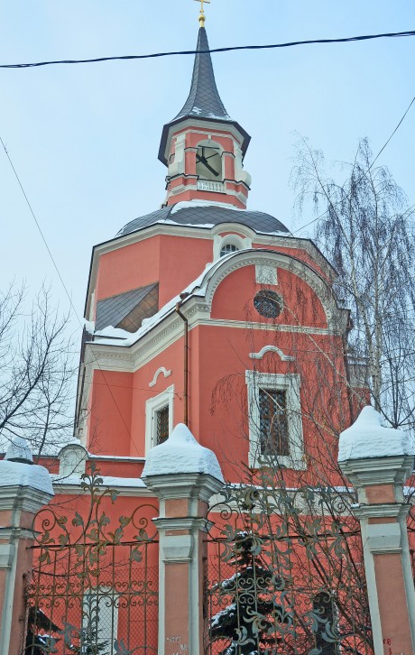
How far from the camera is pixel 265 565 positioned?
5.89 metres

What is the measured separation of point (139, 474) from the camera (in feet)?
41.3

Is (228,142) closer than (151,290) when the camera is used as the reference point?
No

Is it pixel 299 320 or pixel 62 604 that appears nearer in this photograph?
pixel 62 604

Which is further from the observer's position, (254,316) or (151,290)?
(151,290)

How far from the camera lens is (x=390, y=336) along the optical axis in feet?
30.6

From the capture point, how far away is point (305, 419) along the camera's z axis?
420 inches

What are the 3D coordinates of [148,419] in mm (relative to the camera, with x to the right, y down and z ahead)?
(-1270, 1988, 15167)

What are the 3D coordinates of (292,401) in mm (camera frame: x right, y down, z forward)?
(1556, 1342, 12901)

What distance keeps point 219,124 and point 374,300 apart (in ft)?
52.7

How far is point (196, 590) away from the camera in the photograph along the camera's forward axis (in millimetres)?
5584

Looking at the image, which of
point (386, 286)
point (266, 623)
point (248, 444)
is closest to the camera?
point (266, 623)

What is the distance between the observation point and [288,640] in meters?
7.13

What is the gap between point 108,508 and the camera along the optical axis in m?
11.8

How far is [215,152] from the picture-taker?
947 inches

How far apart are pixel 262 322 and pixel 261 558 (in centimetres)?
812

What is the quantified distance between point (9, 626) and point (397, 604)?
3146 millimetres

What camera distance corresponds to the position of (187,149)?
2358 centimetres

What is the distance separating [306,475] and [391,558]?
4202mm

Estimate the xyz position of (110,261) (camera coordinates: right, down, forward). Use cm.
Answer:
(-267, -183, 1948)

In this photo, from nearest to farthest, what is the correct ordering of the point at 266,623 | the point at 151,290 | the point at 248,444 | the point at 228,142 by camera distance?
the point at 266,623 < the point at 248,444 < the point at 151,290 < the point at 228,142

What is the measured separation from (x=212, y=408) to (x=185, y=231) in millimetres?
6925

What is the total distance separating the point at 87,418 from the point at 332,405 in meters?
9.23
